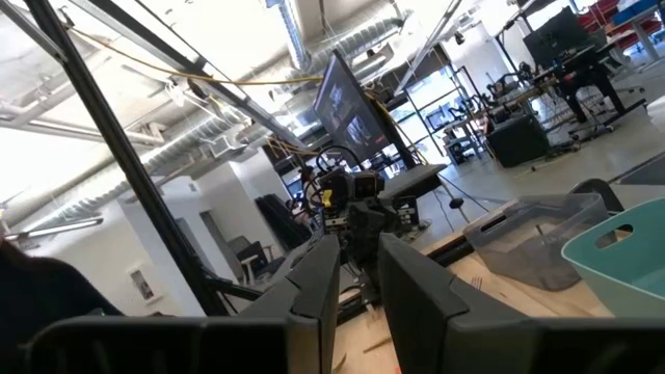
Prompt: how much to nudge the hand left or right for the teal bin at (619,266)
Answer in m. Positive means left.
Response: -0.328

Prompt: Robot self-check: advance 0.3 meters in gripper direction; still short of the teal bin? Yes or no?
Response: No.

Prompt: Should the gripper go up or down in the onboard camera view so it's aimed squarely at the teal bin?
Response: down

